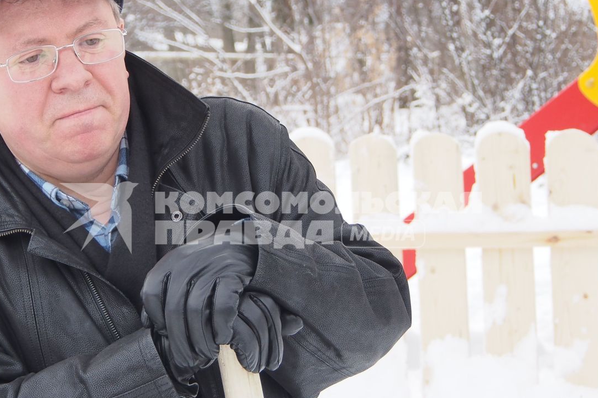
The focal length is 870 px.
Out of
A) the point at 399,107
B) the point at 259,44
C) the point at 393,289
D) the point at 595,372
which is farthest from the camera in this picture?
the point at 259,44

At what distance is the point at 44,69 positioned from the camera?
149cm

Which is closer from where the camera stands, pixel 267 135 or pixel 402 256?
pixel 267 135

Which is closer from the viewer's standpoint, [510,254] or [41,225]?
[41,225]

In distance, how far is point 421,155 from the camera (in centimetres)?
375

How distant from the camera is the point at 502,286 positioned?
367 cm

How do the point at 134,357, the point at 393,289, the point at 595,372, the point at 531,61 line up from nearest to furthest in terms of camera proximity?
the point at 134,357 → the point at 393,289 → the point at 595,372 → the point at 531,61

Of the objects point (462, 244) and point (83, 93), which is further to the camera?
point (462, 244)

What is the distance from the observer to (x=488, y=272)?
367 centimetres

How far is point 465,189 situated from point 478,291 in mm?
788

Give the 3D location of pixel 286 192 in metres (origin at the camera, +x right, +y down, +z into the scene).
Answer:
(-0.03, -0.01, 1.71)

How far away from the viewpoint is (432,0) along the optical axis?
39.7ft

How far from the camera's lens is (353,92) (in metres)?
12.2

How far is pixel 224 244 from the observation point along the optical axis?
4.25ft

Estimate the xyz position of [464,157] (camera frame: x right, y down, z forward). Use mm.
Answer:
(1848, -458, 9808)

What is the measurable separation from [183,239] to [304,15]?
1212 cm

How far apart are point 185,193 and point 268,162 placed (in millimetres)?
193

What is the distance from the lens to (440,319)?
371 cm

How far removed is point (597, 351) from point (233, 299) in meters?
2.74

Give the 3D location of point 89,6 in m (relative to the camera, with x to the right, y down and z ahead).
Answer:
(-0.36, -0.33, 1.50)

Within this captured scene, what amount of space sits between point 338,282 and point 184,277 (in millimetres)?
290

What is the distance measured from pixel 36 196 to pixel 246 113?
1.47ft

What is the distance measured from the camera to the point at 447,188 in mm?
3754
